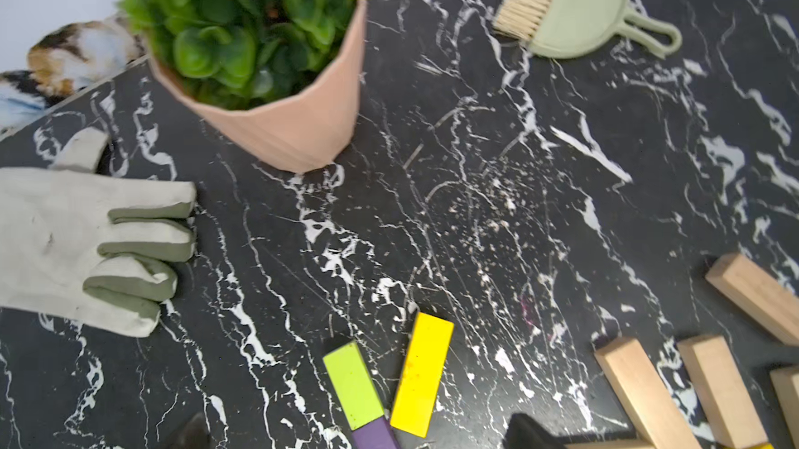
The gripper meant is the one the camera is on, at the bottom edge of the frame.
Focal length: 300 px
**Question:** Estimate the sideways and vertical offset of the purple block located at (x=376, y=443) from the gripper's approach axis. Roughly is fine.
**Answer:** 1 cm to the right; 15 cm down

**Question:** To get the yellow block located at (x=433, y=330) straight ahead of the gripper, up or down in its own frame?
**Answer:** down

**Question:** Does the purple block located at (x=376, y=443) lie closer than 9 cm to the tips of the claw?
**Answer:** no

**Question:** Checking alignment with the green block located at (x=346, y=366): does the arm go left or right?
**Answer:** left

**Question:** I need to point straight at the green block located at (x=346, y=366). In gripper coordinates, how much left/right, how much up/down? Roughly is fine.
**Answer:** 1 cm to the left; 10 cm down

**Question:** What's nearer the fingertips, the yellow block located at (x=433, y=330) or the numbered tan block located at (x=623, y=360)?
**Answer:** the yellow block

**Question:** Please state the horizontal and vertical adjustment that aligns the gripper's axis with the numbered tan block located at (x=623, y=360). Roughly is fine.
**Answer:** 21 cm to the right; 9 cm down

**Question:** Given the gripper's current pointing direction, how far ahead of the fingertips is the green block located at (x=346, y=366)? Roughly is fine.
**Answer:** approx. 13 cm

